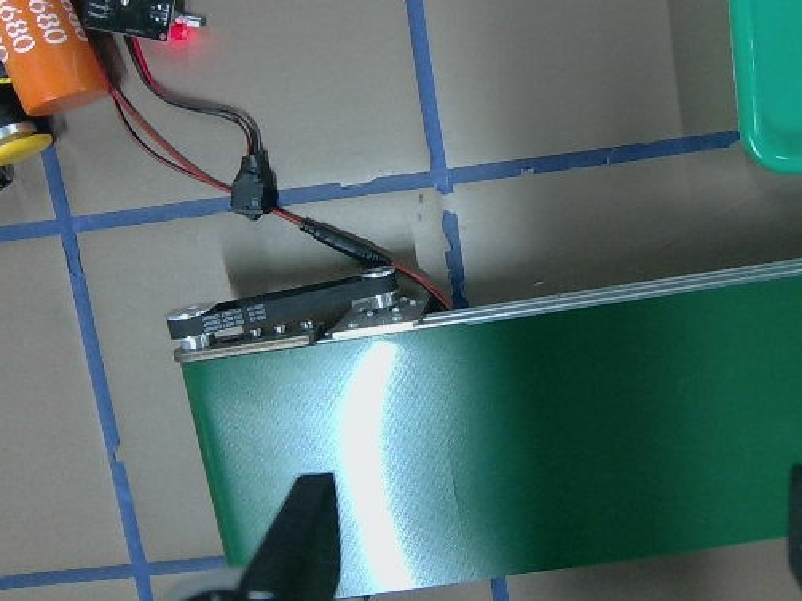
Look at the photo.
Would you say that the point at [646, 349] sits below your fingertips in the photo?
no
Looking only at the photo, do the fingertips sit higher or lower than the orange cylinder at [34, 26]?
lower
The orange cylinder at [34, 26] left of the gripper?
yes
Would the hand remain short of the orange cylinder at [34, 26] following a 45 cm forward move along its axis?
no
